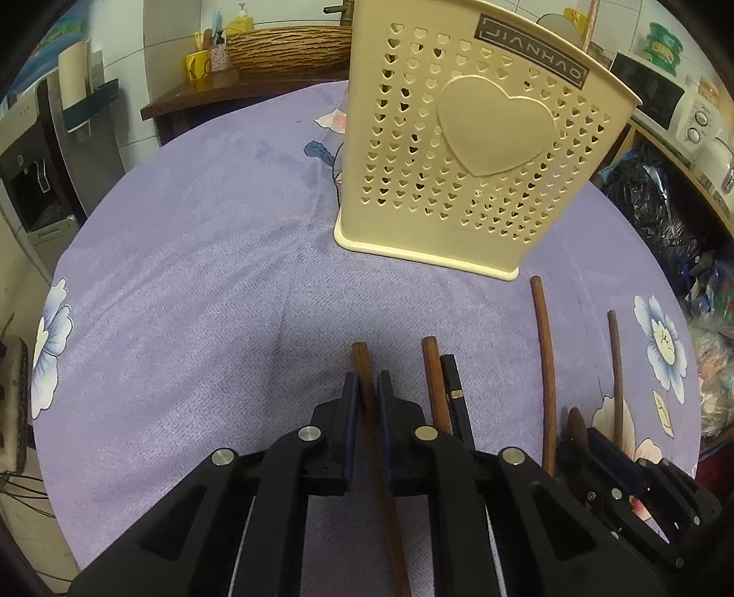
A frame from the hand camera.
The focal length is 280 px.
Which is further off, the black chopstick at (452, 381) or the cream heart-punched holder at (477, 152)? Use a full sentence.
Of the black chopstick at (452, 381) and the cream heart-punched holder at (477, 152), the more remote from the camera is the black chopstick.
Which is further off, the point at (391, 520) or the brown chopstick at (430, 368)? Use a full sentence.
Of the point at (391, 520) and the brown chopstick at (430, 368), the more remote from the camera is the brown chopstick at (430, 368).
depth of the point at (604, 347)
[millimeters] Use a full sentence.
The point at (604, 347) has a depth from the camera of 163 mm.
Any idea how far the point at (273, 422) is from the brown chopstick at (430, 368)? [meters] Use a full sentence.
The actual distance between the point at (273, 422) and the brown chopstick at (430, 368) is close to 0.078 m.
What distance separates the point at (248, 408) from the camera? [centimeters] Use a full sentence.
The camera sees the point at (248, 408) at a depth of 11.4 cm.
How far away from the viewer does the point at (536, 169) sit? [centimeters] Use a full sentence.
The point at (536, 169) appears at a camera distance of 10.9 cm.
